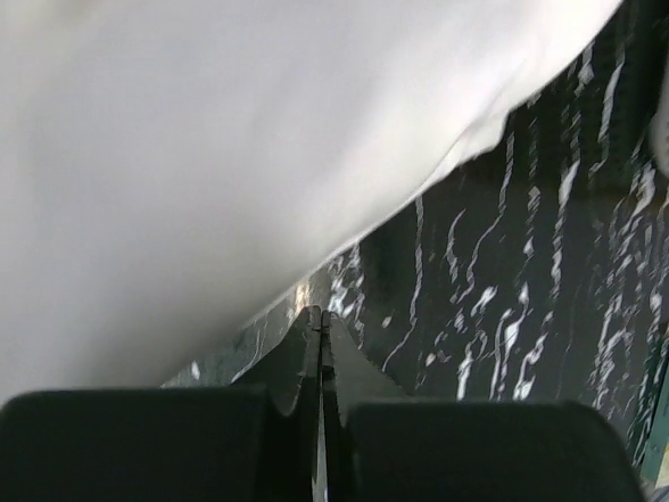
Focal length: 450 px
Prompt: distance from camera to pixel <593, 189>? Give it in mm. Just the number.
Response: 325

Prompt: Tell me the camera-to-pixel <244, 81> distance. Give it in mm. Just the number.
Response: 141

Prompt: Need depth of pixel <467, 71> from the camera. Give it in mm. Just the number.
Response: 163

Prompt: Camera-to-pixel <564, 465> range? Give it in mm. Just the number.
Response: 31

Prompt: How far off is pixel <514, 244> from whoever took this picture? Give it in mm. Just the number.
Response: 285

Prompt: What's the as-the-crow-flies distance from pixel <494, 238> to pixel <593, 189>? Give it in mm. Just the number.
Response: 112

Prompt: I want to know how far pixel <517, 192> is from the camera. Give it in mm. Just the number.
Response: 274

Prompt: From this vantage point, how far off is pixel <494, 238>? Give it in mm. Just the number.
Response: 272

